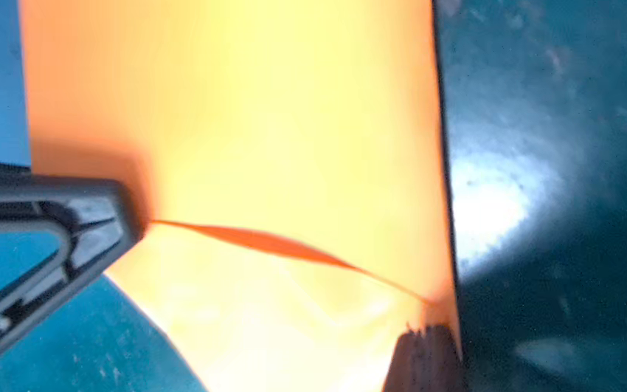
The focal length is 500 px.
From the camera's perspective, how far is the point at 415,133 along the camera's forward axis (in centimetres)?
8.6

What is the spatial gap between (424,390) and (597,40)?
0.183 feet

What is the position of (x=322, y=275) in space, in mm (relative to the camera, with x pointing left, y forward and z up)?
(-3, 114, -15)

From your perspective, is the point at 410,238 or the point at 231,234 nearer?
the point at 410,238

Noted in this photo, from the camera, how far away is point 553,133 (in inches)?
2.74

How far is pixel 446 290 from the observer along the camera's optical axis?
0.309 feet

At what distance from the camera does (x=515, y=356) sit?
0.09 m

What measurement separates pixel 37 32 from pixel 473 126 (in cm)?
14.0

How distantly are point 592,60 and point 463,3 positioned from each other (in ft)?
0.07

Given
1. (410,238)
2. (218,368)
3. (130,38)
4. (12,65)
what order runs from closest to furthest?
(410,238) → (130,38) → (218,368) → (12,65)

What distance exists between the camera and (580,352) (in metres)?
0.08

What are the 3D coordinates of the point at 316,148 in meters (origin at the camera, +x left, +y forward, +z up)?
(-0.001, 0.102, 0.009)

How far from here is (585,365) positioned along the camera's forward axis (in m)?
0.08

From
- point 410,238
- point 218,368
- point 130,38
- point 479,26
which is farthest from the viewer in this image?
point 218,368

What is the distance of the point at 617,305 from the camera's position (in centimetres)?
7.3

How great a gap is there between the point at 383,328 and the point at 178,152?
0.210 ft

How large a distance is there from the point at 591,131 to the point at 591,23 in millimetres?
15

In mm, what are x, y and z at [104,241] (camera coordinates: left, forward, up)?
(51, 147, -9)

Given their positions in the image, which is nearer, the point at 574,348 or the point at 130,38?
the point at 574,348

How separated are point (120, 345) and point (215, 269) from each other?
80mm

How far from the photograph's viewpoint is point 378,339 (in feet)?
0.36

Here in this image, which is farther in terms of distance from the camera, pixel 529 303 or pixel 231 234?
pixel 231 234

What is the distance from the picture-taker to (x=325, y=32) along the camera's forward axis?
9.0 centimetres
